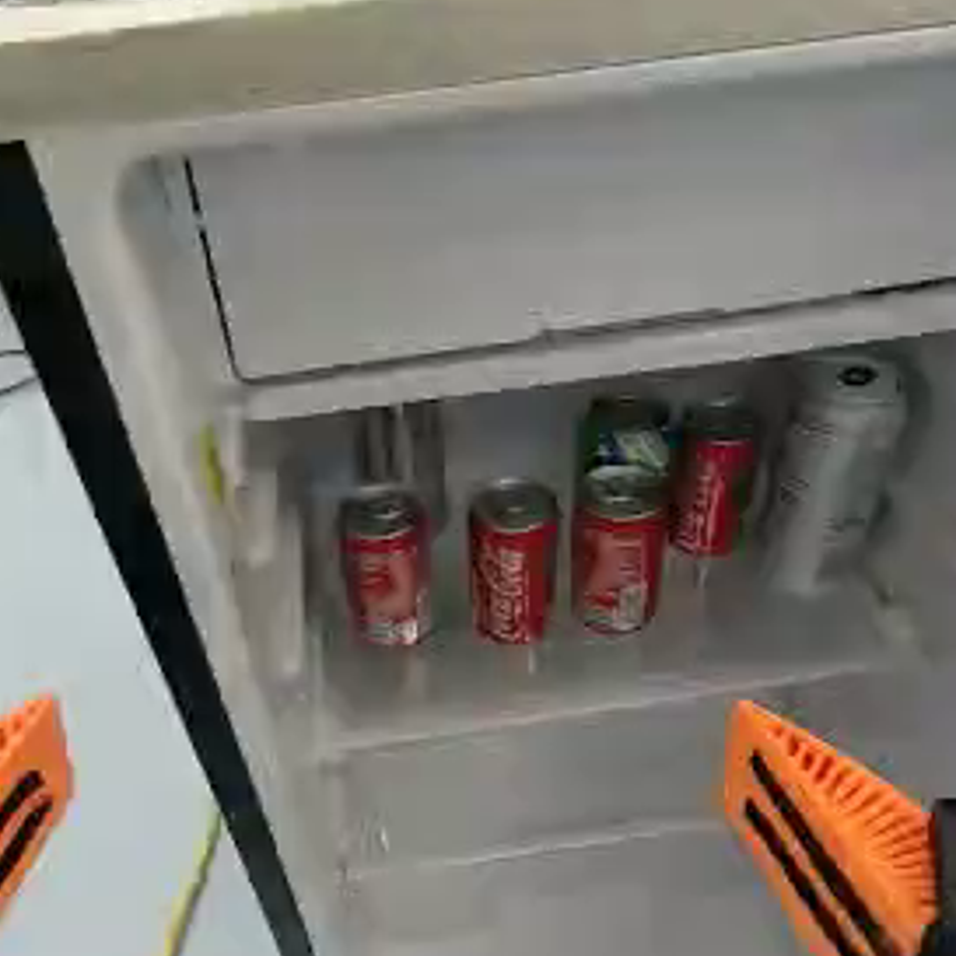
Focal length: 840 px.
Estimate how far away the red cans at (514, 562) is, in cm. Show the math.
Physical span ≈ 10.4 cm
Edge pixels: (514, 481), (514, 642)
Span in the image = 642 − 481 = 161 px
Depth = focal length × physical span ÷ span in the image = 840 × 10.4 ÷ 161 = 54.3 cm
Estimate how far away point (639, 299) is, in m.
0.342
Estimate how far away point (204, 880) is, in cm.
86.3
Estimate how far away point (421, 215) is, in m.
0.302
